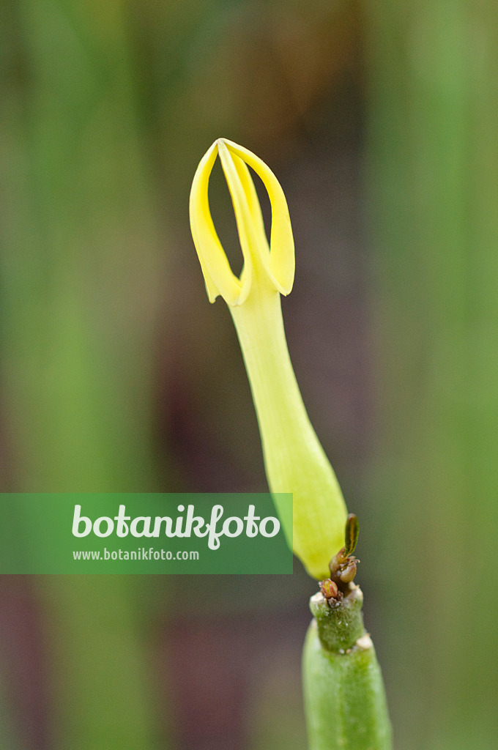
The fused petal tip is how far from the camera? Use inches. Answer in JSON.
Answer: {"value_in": 3}
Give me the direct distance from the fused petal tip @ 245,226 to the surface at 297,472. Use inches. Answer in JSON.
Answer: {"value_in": 1}
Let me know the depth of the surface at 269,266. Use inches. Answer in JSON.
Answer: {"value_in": 4}
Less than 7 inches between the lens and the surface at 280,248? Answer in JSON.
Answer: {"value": true}
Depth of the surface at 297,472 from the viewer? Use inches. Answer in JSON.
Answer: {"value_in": 3}
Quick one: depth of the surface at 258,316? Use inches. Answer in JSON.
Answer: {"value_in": 4}
